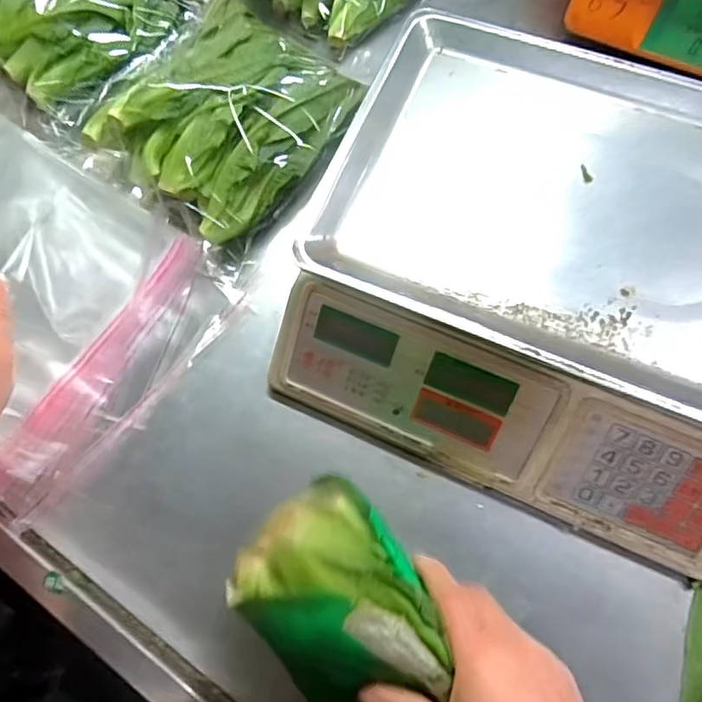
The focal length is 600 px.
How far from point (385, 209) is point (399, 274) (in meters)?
0.047

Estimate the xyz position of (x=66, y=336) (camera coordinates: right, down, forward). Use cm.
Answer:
(-23.2, -1.3, 48.4)

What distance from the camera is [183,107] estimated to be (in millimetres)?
463

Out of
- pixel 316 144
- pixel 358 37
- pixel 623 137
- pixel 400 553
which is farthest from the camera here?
pixel 358 37

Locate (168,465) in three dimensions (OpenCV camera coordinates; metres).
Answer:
(-0.137, 0.085, 0.457)

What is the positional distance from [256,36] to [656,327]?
0.401m

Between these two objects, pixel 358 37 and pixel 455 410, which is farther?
pixel 358 37

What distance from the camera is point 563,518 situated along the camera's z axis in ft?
1.415

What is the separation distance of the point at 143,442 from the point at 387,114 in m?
0.306

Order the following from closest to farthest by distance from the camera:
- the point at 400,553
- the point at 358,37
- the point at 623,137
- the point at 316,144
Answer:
the point at 400,553, the point at 623,137, the point at 316,144, the point at 358,37

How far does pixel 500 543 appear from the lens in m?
0.443

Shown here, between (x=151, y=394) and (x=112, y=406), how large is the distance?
0.031 metres

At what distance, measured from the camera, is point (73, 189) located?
52.3cm

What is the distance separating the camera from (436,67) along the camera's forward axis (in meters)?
0.438

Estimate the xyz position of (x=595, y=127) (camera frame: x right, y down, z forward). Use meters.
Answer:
(0.177, -0.162, 0.424)

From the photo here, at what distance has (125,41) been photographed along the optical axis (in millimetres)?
518

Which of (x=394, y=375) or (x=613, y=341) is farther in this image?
(x=394, y=375)

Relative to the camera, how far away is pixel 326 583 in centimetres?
32.6

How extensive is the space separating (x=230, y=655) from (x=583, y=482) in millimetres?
269

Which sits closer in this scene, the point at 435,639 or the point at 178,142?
the point at 435,639

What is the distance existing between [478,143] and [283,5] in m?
0.285

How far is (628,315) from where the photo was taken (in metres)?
0.382

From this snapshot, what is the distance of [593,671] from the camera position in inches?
16.42
